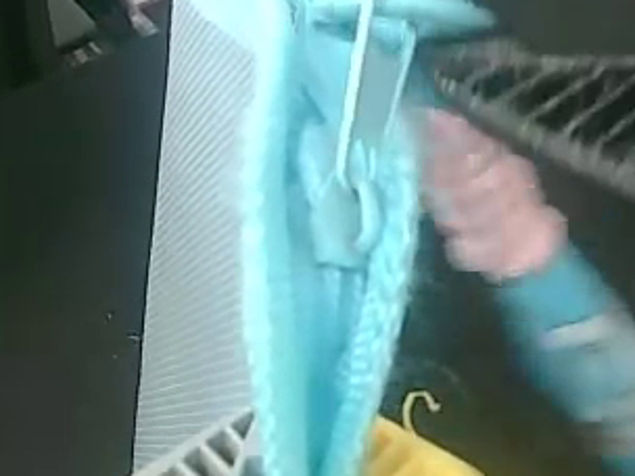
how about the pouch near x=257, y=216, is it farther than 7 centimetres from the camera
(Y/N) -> Y
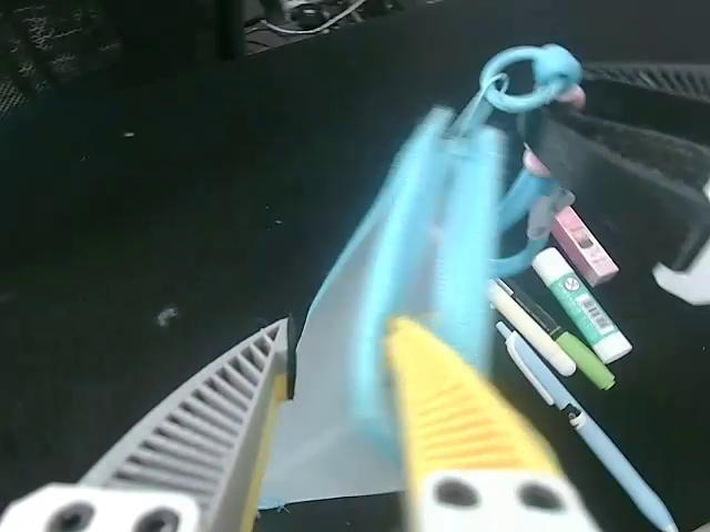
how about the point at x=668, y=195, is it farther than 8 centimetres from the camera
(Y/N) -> Y
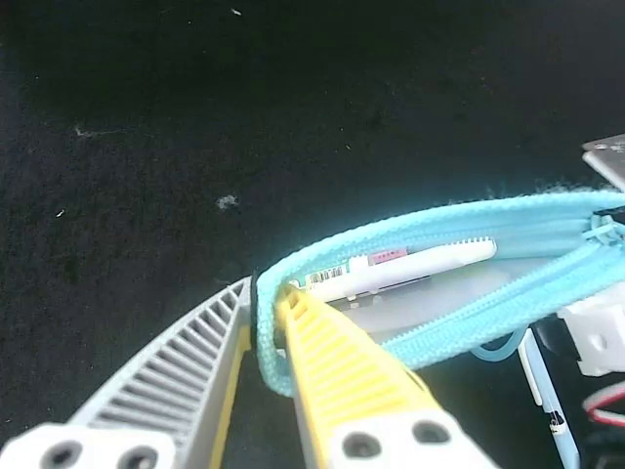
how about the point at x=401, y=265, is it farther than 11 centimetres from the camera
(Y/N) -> Y
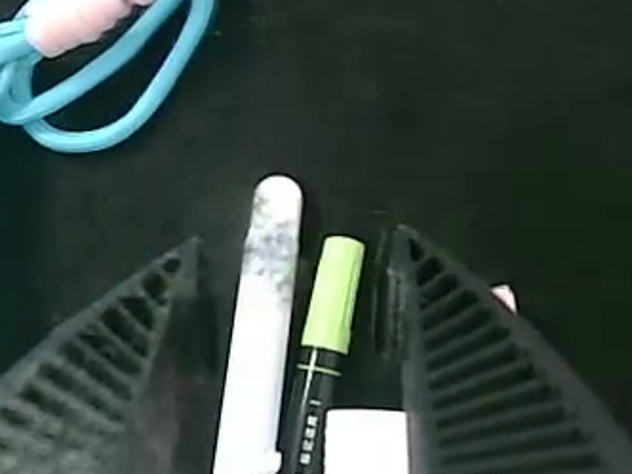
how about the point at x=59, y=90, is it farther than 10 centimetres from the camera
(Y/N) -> Y
